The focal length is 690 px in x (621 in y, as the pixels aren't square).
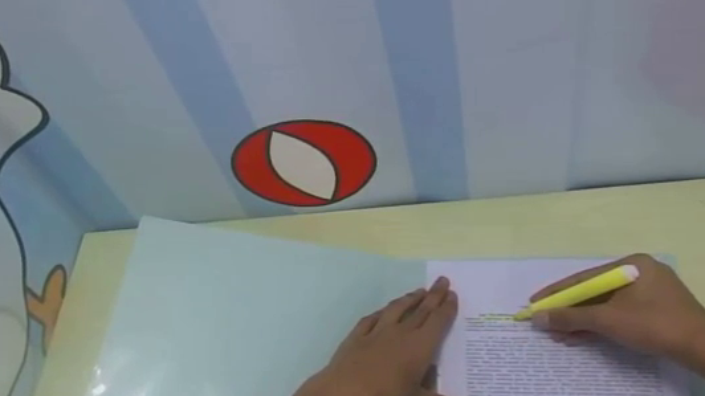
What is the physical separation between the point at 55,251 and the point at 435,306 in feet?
1.32

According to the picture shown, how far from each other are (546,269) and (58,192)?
1.654 feet

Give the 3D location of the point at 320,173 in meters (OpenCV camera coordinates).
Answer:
(-0.032, -0.027, 0.687)

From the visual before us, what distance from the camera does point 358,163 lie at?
67.9 cm

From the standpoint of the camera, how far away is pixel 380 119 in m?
0.62

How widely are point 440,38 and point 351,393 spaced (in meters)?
0.30

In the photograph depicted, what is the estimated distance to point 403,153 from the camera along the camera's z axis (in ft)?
2.16

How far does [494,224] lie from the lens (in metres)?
0.71

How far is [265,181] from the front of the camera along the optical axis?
69.0cm

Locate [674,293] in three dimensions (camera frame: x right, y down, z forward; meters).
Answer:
(0.244, 0.080, 0.533)

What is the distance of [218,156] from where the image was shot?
65.3 centimetres

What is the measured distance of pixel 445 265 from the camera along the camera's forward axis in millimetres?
670

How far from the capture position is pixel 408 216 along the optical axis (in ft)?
2.39

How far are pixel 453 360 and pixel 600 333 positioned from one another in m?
0.13

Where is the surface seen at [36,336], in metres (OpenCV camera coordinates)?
(-0.308, 0.149, 0.652)

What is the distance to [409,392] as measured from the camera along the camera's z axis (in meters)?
0.54
